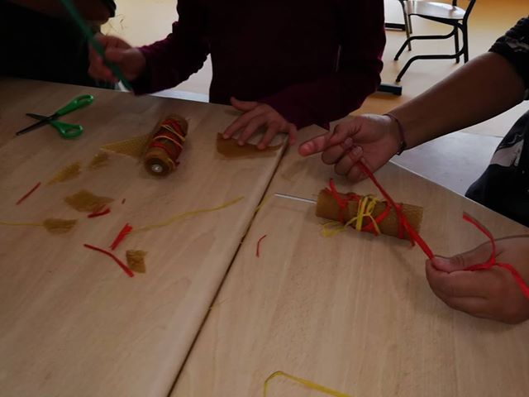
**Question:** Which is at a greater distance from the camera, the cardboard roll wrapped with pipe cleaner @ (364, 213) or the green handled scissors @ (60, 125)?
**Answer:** green handled scissors

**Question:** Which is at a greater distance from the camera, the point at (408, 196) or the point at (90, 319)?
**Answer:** point at (408, 196)

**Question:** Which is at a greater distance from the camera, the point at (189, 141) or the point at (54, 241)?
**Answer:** point at (189, 141)

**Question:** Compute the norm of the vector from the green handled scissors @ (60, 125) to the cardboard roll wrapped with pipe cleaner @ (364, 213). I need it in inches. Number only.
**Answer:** 18.3

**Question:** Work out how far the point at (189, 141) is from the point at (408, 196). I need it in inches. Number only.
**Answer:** 12.4

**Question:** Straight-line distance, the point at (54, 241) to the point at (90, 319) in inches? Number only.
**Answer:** 4.9

